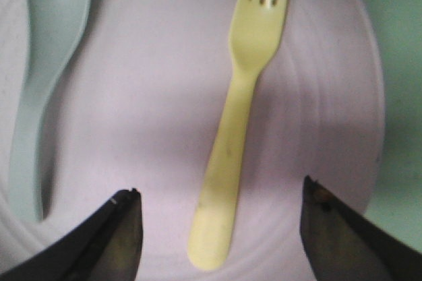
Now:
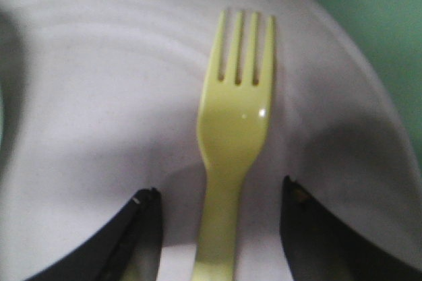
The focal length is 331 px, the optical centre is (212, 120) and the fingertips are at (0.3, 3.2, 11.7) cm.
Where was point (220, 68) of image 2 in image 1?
out of view
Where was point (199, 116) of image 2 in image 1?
[231, 26]
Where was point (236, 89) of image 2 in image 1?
[260, 7]
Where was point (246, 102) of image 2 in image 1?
[265, 17]
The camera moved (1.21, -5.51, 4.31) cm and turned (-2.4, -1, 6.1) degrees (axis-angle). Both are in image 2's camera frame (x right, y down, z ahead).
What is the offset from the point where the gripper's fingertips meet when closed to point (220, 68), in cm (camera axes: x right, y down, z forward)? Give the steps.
Match in image 1: out of view, so can't triangulate
Depth by eye ≈ 11.7 cm
Right of the camera = (x − centre x) × depth ÷ focal length = (220 − 212) × 11.7 ÷ 331 = 0.3 cm
Down from the camera = (y − centre y) × depth ÷ focal length = (68 − 120) × 11.7 ÷ 331 = -1.8 cm
From the fingertips = (right, down, depth) − fingertips = (0.3, -1.8, 11.7) − (0.3, 3.2, 11.7) = (0.0, -5.0, 0.0) cm
Between the fingers? no
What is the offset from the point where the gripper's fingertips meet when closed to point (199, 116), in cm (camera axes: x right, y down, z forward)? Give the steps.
Match in image 1: (231, 26)
Lens distortion: small
Without the rotation = (231, 26) rotated by (2.4, 1, -6.1) degrees = (226, 9)
Disparity in y = 9 − 116 = -107 px
Pixels from centre = 9 − 120 = -111 px
Depth = (focal length × move down − pixels from centre × move ahead) ÷ disparity = (331 × (-5.51) − (-111) × 4.31) ÷ (-107) = (-1823.81 − (-478.41)) ÷ (-107) = -1345.4 ÷ (-107) = 12.6 cm
Right of the camera = (x − centre x) × depth ÷ focal length = (199 − 212) × 12.6 ÷ 331 = -0.5 cm
Down from the camera = (y − centre y) × depth ÷ focal length = (116 − 120) × 12.6 ÷ 331 = -0.2 cm
From the fingertips = (right, down, depth) − fingertips = (-0.5, -0.2, 12.6) − (0.3, 3.2, 11.7) = (-0.8, -3.4, 0.9) cm
Between the fingers? no
